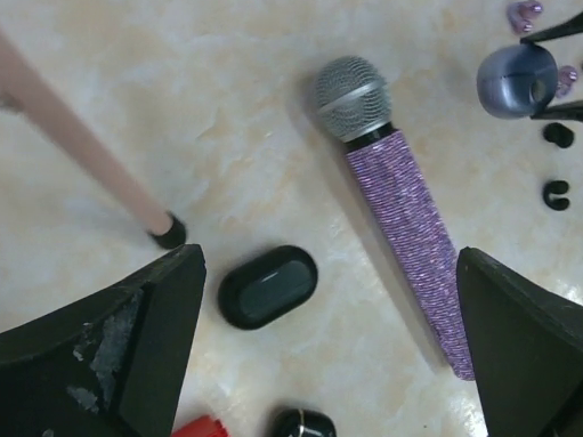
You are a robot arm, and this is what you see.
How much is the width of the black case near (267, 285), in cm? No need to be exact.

Roughly 4 cm.

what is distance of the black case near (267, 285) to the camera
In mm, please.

298 mm.

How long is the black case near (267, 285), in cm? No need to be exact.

I'd say 6 cm.

